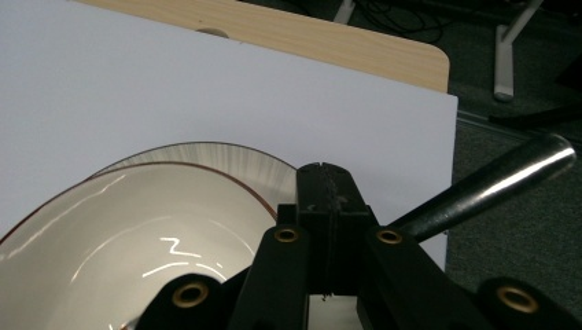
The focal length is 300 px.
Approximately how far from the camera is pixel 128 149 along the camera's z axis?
22.0cm

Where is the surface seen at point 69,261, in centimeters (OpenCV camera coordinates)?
(-9.2, 4.0, 12.3)

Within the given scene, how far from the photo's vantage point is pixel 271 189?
0.183 m

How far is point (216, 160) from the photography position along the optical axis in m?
0.182

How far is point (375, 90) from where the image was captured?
25.7 cm

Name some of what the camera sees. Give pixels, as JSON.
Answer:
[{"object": "spoon handle", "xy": [481, 186]}]

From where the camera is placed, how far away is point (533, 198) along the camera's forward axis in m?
0.975

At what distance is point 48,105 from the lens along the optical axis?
9.46 inches

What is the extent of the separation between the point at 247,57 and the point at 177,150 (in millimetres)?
132

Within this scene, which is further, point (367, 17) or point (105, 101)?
point (367, 17)

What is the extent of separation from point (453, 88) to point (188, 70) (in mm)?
1261

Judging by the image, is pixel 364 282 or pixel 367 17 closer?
pixel 364 282

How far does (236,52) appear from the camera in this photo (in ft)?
0.911

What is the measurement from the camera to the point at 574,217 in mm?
943

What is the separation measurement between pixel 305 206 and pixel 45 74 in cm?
29.3

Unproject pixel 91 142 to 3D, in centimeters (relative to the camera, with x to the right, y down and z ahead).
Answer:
(-14.9, -1.7, 22.2)

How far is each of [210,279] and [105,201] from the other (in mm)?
89

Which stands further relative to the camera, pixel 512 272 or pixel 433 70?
pixel 512 272
